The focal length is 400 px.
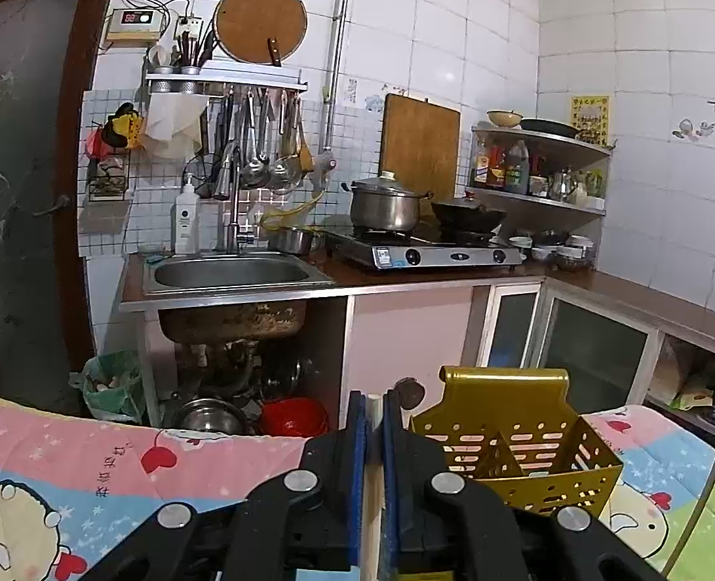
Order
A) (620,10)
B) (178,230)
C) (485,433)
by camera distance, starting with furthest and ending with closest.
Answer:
(620,10)
(178,230)
(485,433)

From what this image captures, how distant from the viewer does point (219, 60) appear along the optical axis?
4.084 feet

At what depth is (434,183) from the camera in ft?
6.067

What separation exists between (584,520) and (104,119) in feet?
5.097

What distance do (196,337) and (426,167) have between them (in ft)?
4.210

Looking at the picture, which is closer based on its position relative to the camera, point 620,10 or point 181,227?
point 181,227

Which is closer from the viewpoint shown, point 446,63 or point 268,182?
point 268,182

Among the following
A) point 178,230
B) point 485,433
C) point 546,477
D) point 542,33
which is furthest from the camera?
point 542,33

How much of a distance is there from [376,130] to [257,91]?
0.560m

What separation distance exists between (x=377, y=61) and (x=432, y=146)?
47.1 cm

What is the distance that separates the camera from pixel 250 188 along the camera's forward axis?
54.30 inches

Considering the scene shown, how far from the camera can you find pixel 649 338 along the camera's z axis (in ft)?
3.766

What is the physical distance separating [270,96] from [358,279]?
0.778m

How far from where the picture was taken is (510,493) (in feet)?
0.722

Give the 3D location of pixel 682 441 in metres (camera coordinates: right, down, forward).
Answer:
(0.446, 0.205, 0.394)

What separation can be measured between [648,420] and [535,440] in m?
0.337

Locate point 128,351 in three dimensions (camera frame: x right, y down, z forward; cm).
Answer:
(-84.3, 21.7, 130.5)

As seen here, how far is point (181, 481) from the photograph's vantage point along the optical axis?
333mm

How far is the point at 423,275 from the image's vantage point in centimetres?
129.2

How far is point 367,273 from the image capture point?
1.271 meters

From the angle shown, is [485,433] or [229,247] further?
[229,247]

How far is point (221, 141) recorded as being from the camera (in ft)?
4.298

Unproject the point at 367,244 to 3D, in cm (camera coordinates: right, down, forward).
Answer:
(3.3, -14.8, 129.2)
